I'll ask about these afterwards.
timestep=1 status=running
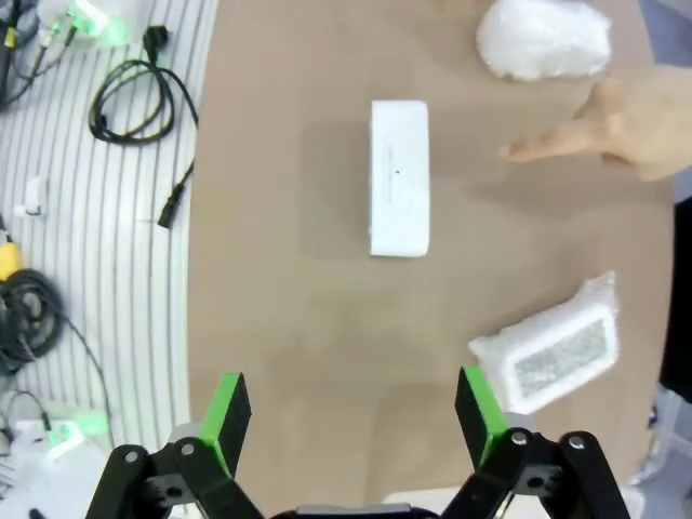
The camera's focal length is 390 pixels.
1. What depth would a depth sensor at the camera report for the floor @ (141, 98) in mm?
494
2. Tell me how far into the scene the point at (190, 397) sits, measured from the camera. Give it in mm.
383
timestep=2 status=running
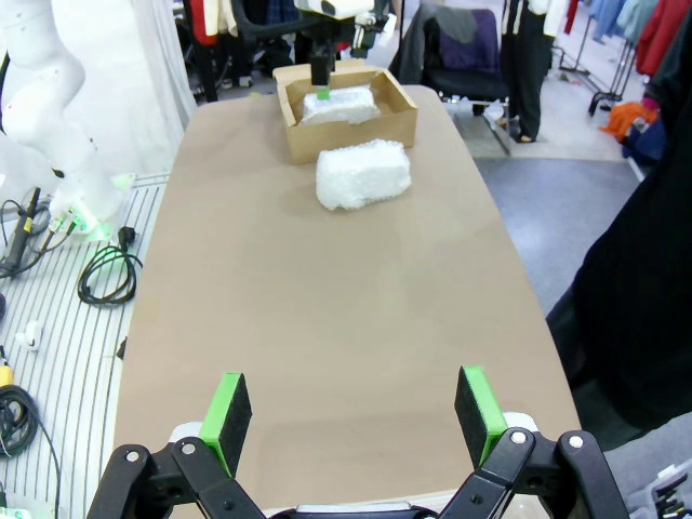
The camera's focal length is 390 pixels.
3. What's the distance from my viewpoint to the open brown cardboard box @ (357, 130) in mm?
688
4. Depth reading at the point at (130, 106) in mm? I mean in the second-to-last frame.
495
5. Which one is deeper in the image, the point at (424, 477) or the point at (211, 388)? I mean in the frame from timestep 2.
point at (211, 388)
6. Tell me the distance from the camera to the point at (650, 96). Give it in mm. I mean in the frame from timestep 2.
2058
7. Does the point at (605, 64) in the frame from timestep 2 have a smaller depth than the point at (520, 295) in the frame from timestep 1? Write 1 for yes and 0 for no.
0
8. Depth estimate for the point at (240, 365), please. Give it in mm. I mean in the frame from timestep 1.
383
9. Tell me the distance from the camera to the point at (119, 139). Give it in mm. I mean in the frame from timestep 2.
1729
